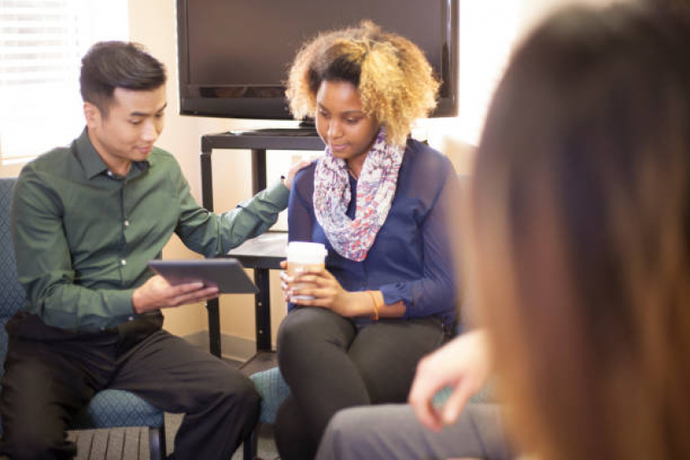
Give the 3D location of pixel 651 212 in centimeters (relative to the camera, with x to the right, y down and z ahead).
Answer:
(18, -1, 45)

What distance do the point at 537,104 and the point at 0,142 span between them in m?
2.35

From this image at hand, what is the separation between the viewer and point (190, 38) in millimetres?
2521

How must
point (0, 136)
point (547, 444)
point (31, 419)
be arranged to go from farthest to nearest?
1. point (0, 136)
2. point (31, 419)
3. point (547, 444)

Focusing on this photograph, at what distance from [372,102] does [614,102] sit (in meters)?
1.40

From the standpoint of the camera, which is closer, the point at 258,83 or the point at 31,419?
the point at 31,419

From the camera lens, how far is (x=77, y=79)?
2756mm

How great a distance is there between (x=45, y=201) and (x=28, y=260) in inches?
5.7

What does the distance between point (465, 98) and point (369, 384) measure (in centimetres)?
127

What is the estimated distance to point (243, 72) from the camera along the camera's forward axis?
2482mm

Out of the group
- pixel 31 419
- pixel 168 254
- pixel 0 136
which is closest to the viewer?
pixel 31 419

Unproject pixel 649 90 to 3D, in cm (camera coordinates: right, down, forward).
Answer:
(19, -9, 46)

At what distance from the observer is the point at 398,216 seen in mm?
1852

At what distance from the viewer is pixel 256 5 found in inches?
96.0

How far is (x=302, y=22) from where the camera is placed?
94.6 inches

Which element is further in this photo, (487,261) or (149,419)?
(149,419)

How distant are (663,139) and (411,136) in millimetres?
1638

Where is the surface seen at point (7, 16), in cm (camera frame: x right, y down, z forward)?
(-112, -71, 247)

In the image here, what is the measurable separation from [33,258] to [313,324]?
69cm

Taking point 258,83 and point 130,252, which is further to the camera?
point 258,83

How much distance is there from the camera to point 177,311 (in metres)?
3.13

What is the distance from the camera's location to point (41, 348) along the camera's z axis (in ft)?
5.77

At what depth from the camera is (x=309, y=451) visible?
1.69 metres
